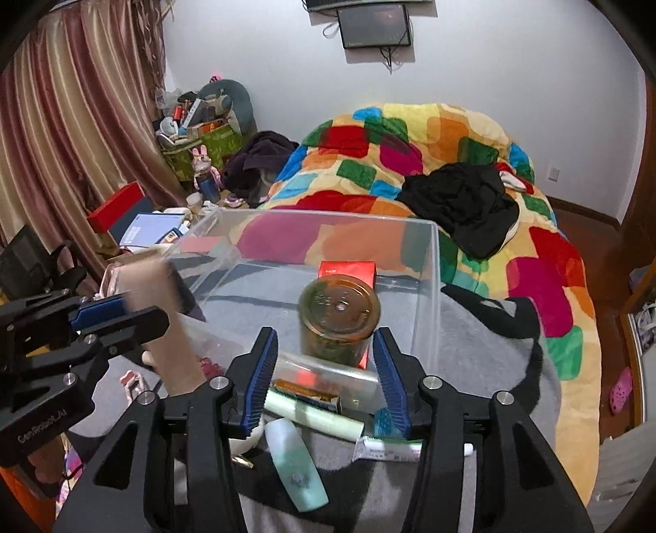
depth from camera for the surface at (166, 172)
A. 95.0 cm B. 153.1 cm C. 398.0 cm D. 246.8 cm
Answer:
B
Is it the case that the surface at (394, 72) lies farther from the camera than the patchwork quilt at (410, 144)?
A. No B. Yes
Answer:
B
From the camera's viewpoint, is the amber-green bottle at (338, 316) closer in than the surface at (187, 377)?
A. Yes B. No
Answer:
A
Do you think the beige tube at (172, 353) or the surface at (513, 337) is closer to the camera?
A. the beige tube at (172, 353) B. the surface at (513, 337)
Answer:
A
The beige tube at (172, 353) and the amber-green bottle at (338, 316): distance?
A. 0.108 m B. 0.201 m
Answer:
A
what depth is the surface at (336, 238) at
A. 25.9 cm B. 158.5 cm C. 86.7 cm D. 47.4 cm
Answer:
A
